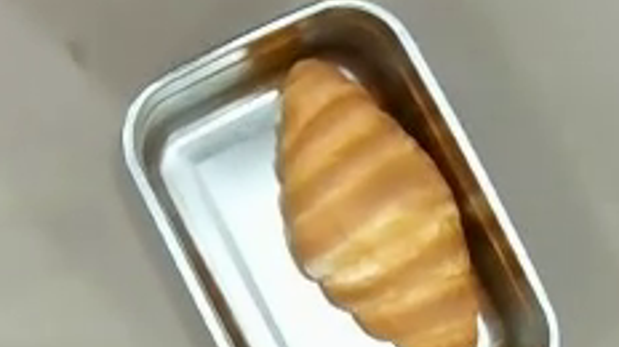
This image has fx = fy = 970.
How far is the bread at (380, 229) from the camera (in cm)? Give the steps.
Physical span: about 12.3 cm
Endpoints: (280, 122), (475, 330)
Apparent span = sqrt((475 - 280)^2 + (330 - 122)^2) = 285 px
Distance from the camera = focal length * physical span / apparent span = 970 * 12.3 / 285 = 41.9 cm
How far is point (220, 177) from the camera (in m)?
0.435
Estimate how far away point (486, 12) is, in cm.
44.3
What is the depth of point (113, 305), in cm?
43.2
